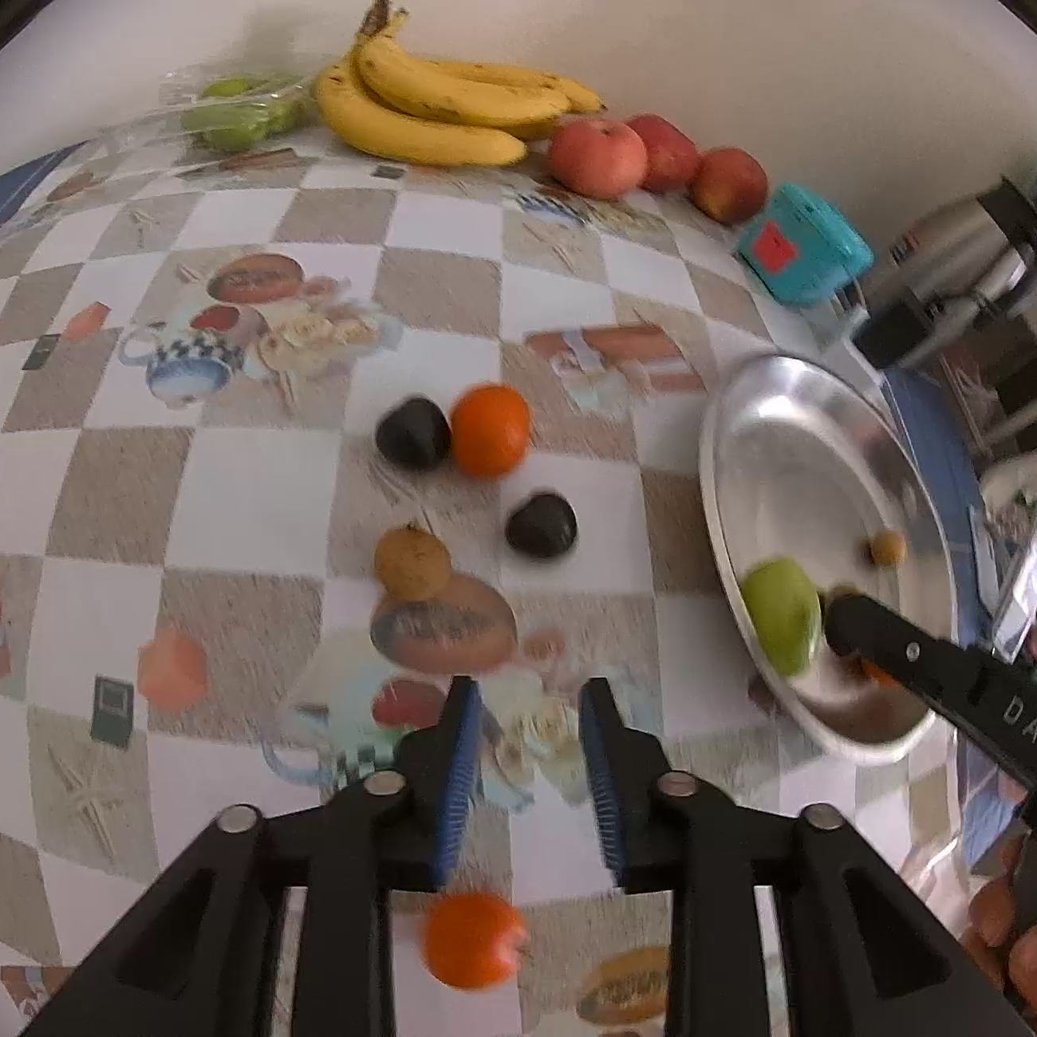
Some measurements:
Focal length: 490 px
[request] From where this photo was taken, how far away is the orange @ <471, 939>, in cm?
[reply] Roughly 12 cm from the viewpoint.
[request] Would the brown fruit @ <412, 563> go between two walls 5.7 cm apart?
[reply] yes
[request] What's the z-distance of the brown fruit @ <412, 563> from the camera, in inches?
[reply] Approximately 6 in.
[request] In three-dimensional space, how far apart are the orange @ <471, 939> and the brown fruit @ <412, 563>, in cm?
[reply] Approximately 12 cm.
